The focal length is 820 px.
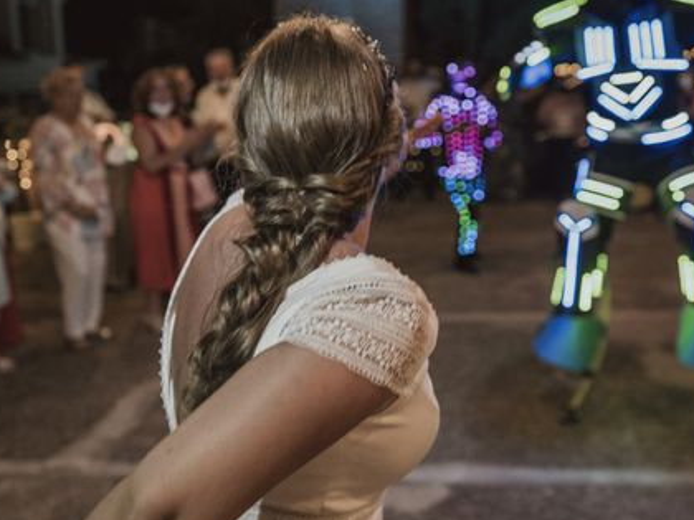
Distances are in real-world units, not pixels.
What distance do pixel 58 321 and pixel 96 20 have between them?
23.2m

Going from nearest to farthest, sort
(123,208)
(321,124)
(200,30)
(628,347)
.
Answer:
(321,124), (628,347), (123,208), (200,30)

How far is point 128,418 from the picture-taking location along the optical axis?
4397 mm

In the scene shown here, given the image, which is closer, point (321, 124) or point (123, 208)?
point (321, 124)

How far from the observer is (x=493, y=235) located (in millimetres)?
9494

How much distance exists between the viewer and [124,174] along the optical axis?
25.1ft

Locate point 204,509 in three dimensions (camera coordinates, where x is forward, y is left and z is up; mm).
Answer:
(897, 151, -264)

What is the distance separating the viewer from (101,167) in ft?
18.5

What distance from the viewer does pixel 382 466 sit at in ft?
3.95

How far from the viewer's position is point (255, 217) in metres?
1.19

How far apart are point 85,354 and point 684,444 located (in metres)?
3.72

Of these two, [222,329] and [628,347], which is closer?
[222,329]

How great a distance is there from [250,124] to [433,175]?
11395mm

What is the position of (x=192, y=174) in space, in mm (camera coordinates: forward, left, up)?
(6025, 1117, 626)

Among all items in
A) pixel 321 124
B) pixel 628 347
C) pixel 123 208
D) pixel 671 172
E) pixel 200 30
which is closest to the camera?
pixel 321 124

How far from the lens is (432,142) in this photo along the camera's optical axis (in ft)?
27.8

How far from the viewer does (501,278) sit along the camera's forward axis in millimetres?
7355

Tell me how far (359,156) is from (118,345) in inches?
192

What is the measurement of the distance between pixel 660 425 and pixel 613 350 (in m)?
1.22

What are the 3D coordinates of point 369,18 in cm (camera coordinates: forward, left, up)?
(1912, -52, 567)

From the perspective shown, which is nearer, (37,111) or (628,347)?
(628,347)

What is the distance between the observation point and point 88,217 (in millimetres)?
5464

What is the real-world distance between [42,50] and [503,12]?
1415 cm
